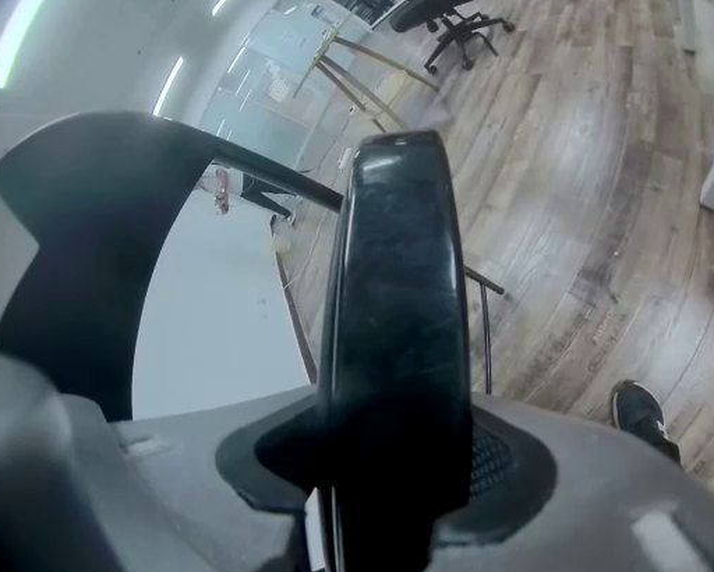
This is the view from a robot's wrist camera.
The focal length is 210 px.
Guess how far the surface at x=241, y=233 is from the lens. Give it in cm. 323.5 cm.
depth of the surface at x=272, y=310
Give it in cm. 190.1 cm.
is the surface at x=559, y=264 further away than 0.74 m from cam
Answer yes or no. No.
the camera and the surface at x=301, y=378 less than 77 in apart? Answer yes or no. Yes.
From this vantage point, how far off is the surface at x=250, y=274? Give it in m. 2.293 m.
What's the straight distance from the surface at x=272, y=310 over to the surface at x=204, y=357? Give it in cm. 80.6 cm.
